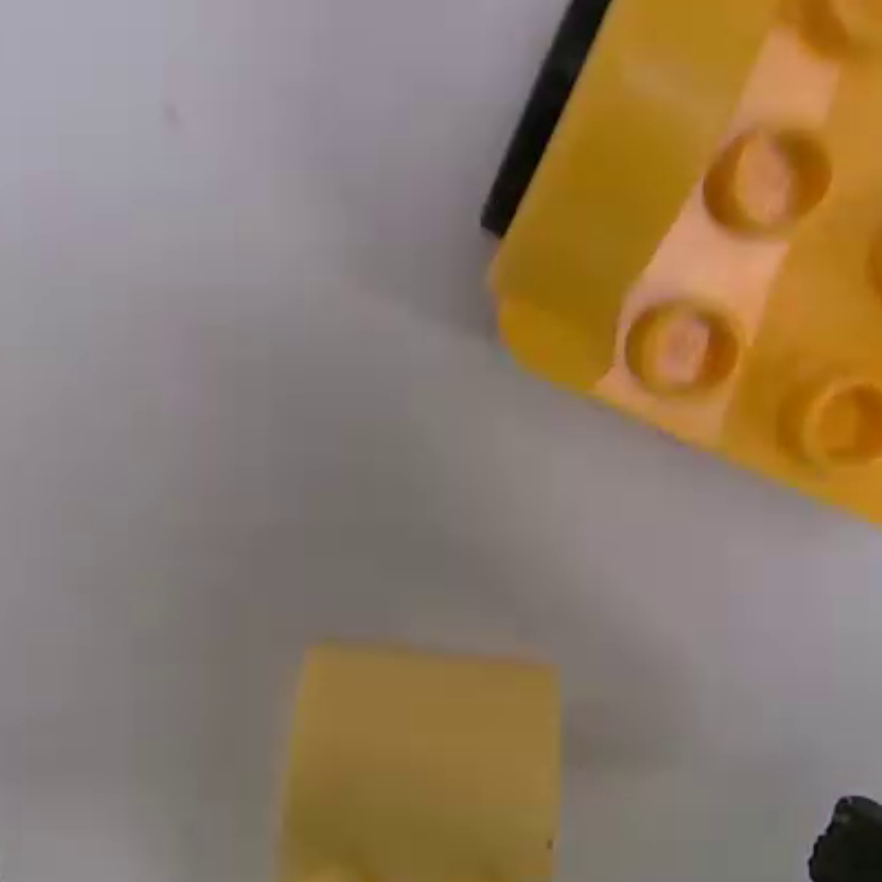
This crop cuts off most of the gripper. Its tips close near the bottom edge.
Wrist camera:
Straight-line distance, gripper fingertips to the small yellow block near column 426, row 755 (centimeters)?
I estimate 1.0 centimeters.
